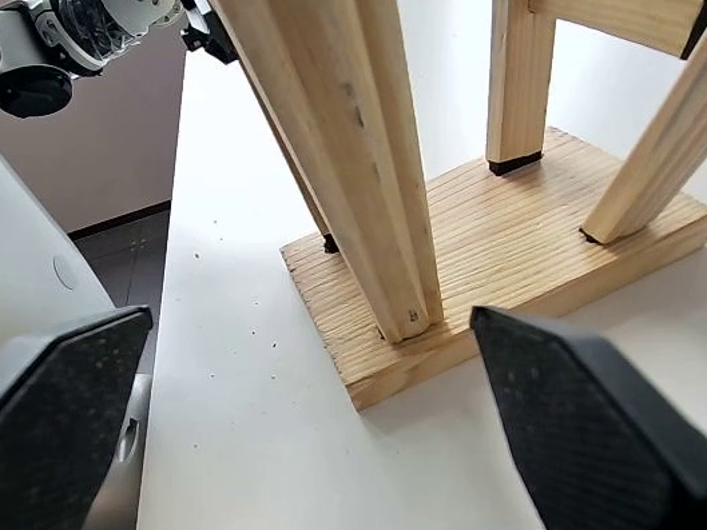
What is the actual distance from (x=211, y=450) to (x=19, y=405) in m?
0.204

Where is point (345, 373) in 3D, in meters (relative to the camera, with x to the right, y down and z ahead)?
(-0.005, 0.060, 0.221)

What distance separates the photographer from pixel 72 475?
0.063 m

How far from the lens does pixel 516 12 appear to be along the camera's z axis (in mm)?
239

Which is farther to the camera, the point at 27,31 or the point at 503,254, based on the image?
the point at 27,31

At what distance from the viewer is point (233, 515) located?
0.203 meters

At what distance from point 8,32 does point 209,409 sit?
0.353 m

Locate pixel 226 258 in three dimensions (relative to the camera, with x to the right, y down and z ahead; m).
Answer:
(-0.113, -0.006, 0.355)

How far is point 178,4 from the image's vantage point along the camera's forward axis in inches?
13.45

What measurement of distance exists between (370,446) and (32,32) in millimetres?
427

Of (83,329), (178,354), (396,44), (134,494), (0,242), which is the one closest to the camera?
(83,329)

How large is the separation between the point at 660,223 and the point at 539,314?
0.082m

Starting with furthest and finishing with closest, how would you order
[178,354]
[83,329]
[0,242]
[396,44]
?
1. [178,354]
2. [0,242]
3. [396,44]
4. [83,329]

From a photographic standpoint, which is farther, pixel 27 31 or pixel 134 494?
pixel 27 31

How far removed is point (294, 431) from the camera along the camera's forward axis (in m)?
0.229

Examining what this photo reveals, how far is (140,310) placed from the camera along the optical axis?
9.1cm

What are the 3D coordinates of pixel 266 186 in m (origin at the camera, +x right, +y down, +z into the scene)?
(-0.089, -0.080, 0.417)

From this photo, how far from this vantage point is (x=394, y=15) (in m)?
0.119

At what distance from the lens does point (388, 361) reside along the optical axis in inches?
8.65

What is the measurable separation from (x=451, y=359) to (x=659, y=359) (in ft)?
0.328

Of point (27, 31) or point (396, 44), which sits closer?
point (396, 44)

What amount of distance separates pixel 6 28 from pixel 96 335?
0.406m

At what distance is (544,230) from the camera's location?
0.256 meters
